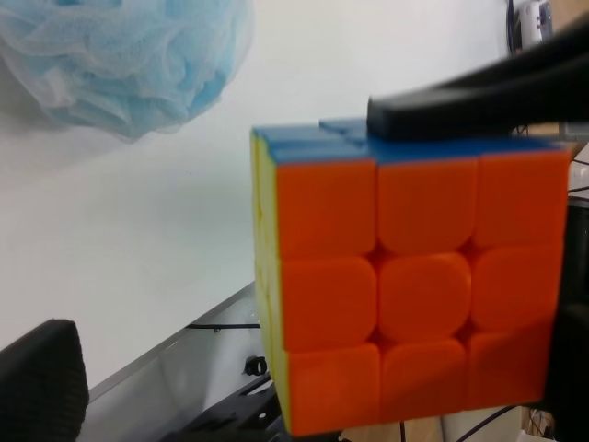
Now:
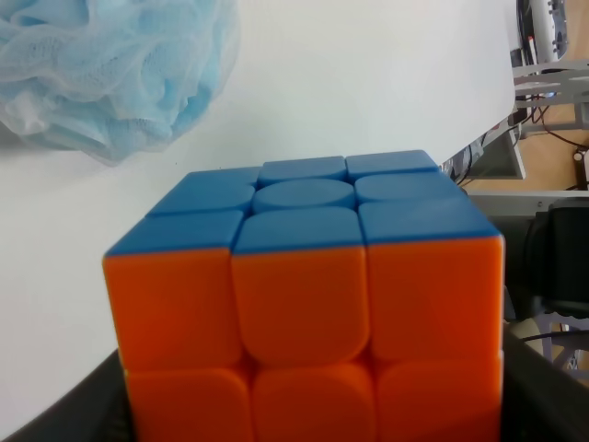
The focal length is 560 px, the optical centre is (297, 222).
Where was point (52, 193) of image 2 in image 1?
[67, 168]
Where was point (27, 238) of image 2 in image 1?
[41, 209]
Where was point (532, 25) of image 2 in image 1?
[520, 39]
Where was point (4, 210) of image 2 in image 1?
[21, 181]
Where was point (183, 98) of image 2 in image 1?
[200, 82]
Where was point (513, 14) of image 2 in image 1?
[503, 27]
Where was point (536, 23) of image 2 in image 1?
[524, 37]
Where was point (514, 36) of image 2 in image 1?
[503, 48]
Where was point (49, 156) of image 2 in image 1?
[65, 132]
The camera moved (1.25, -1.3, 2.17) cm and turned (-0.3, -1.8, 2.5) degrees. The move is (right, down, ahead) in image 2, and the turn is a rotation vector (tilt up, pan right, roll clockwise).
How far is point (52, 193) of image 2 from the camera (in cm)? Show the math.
Match in image 1: (67, 168)
Lens distortion: small
Corrected for the turn = (67, 168) rotated by (0.3, 1.8, -2.5) degrees = (85, 175)
Disparity in x = 85 − 52 = 33 px
Pixels from centre = 85 − 297 = -212 px
Depth = (focal length × move right − pixels from centre × move ahead) / disparity = (560 × 1.25 − (-212) × 2.17) / 33 = (700 − (-460.04)) / 33 = 1160.04 / 33 = 35.2 cm
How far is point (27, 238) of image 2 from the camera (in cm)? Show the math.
Match in image 1: (41, 209)
Lens distortion: small
Corrected for the turn = (41, 209) rotated by (0.3, 1.8, -2.5) degrees = (62, 217)
Disparity in x = 62 − 27 = 35 px
Pixels from centre = 62 − 297 = -235 px
Depth = (focal length × move right − pixels from centre × move ahead) / disparity = (560 × 1.25 − (-235) × 2.17) / 35 = (700 − (-509.95)) / 35 = 1209.95 / 35 = 34.6 cm
